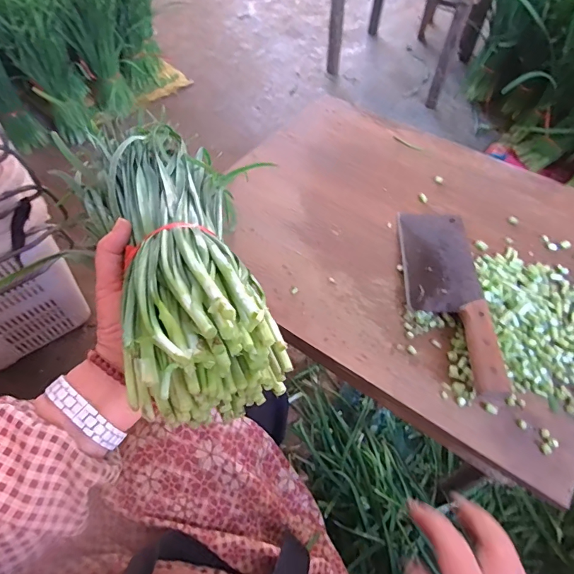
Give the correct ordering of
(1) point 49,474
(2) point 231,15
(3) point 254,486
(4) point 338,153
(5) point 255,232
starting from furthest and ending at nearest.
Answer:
(2) point 231,15 → (4) point 338,153 → (5) point 255,232 → (3) point 254,486 → (1) point 49,474

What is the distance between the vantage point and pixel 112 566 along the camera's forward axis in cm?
32.6

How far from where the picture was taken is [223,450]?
393 mm

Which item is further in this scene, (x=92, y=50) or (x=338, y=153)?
(x=92, y=50)

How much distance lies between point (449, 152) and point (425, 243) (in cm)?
21.8

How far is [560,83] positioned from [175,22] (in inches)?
54.26

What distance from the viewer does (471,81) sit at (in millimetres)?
1363

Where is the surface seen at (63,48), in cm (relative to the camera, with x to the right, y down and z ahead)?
(-60.3, -64.3, 108.8)

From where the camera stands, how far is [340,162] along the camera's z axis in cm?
66.4

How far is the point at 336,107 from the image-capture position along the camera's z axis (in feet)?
2.42

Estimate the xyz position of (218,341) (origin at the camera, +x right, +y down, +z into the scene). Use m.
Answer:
(-0.037, 0.030, 0.222)

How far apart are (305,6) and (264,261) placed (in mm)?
1639

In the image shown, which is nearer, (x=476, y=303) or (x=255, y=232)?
(x=476, y=303)

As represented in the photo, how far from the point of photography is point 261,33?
1.60m

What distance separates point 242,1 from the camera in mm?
1715

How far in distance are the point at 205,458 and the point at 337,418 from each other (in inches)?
17.41

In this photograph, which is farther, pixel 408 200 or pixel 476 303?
pixel 408 200

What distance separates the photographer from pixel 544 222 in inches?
23.02

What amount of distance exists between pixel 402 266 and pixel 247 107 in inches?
41.11

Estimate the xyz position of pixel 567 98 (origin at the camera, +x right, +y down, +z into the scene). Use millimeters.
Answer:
(753, -506, 1084)

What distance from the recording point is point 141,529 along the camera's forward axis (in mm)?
361

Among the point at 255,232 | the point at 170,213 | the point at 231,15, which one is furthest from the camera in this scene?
the point at 231,15

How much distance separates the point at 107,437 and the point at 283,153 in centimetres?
51.4
